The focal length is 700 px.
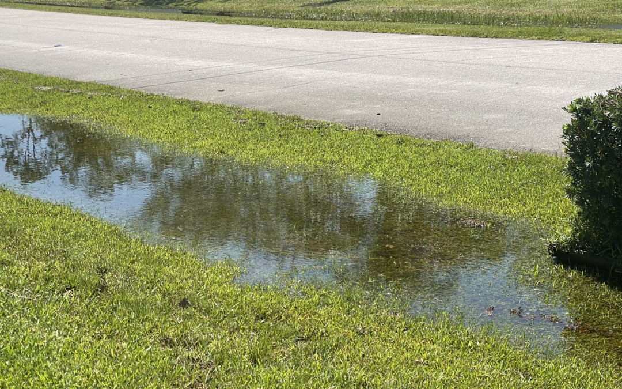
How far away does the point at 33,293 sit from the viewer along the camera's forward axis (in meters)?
4.24

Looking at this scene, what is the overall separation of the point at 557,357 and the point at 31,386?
2.69 meters

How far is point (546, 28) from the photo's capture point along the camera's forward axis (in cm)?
1795

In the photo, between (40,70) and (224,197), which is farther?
(40,70)

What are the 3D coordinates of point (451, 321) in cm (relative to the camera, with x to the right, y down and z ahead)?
(83, 76, 416)

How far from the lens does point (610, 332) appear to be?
13.4 ft

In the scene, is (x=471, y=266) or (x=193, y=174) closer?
(x=471, y=266)

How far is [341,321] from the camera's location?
409cm

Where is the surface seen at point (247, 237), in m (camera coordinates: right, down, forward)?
(-0.50, 0.34, 5.54)

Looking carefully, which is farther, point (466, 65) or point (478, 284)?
point (466, 65)

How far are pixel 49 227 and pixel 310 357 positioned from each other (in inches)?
110

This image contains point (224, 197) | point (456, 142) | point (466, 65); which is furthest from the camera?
point (466, 65)

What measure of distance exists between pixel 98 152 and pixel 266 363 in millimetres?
5340

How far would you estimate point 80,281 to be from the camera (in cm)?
440

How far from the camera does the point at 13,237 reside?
5.19m

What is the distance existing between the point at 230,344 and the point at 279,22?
2048 centimetres

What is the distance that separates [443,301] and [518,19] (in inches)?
759

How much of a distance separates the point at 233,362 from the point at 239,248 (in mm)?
1835

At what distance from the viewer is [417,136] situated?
843cm

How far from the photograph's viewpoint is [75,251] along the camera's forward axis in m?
4.91

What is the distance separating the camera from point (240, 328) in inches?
154

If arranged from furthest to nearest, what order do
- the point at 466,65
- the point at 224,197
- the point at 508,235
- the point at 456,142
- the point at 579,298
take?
1. the point at 466,65
2. the point at 456,142
3. the point at 224,197
4. the point at 508,235
5. the point at 579,298

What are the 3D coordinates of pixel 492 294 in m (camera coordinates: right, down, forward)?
(1.17, 0.65, 4.53)
